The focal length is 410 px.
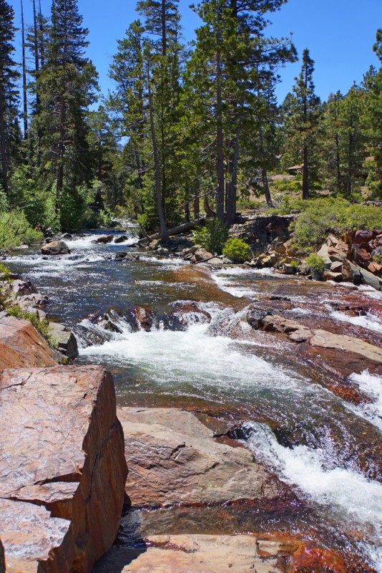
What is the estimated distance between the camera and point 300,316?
11.6 metres

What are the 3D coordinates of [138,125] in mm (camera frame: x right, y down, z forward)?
(-3705, -11316, 29000)

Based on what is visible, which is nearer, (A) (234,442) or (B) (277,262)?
(A) (234,442)

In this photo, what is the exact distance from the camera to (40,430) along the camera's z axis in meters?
3.38

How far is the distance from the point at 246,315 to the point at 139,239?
18.9 meters

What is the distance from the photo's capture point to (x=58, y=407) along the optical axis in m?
3.58

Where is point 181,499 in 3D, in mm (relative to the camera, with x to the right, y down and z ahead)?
(-108, 2375, 4594)

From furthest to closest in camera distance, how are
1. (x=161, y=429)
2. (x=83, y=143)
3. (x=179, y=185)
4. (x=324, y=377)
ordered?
(x=83, y=143) → (x=179, y=185) → (x=324, y=377) → (x=161, y=429)

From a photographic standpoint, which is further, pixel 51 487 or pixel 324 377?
pixel 324 377

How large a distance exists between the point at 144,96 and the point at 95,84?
9.31 meters

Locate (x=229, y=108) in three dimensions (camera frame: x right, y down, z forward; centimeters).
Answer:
(212, -985, 2281)

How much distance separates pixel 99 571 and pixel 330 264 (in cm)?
1582

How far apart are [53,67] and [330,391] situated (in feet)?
109

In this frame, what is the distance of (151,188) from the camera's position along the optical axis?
28312 mm

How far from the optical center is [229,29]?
853 inches

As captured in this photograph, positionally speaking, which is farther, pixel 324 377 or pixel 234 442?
pixel 324 377

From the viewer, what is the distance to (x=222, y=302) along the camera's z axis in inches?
513

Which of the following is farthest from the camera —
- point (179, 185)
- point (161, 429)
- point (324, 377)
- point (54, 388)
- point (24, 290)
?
point (179, 185)

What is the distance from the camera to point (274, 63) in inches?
927

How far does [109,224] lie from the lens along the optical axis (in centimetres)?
3703

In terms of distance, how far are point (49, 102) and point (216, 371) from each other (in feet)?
96.7

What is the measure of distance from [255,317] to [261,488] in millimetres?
6390

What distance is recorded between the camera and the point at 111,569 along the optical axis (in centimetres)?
325
